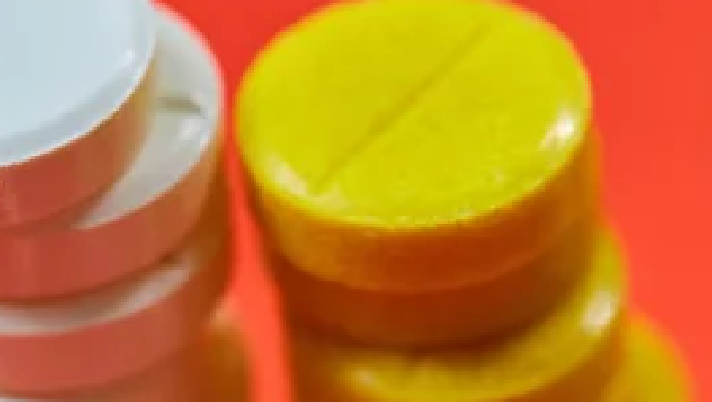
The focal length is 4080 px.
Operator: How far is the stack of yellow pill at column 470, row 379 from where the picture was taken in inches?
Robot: 5.5
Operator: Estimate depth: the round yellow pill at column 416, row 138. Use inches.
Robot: 5.5
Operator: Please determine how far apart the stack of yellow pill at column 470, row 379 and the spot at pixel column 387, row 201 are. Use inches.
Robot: 0.3
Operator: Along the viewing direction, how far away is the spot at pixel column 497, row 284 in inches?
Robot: 5.4
